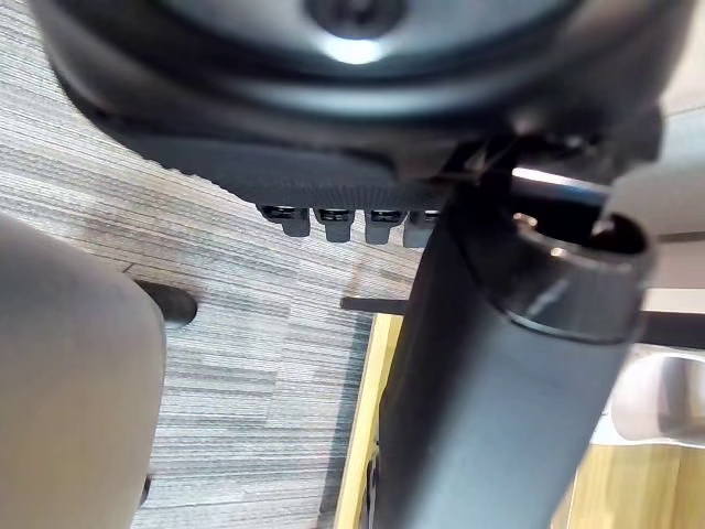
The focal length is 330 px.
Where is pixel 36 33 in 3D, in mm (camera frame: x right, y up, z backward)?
(-438, 327, -415)

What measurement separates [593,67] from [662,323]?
278 millimetres

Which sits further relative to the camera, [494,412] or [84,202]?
[84,202]

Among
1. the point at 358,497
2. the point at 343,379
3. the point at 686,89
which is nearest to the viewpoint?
the point at 686,89

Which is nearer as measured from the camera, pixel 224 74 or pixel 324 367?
pixel 224 74

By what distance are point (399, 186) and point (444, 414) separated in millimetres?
37

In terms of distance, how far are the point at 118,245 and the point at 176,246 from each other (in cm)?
7.3

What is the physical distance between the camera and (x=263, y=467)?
590 mm

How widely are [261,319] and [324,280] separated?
0.440ft

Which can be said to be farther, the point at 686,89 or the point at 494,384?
the point at 686,89

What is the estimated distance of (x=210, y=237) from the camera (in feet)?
1.748

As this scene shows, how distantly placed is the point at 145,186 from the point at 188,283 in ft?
0.507

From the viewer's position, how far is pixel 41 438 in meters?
0.134

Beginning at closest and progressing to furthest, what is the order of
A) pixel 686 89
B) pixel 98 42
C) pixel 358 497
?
pixel 98 42, pixel 686 89, pixel 358 497

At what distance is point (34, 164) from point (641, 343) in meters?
0.694

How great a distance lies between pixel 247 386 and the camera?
1.873ft

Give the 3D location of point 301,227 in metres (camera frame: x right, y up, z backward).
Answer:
(-0.023, 0.018, -0.113)

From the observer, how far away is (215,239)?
536mm

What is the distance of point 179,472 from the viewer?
1.724 feet

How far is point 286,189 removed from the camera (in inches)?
2.55

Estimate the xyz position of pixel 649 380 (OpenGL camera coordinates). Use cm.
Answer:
(20.4, -7.3, -23.9)

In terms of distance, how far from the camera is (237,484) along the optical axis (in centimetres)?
56.9

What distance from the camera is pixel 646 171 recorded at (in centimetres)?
51.1
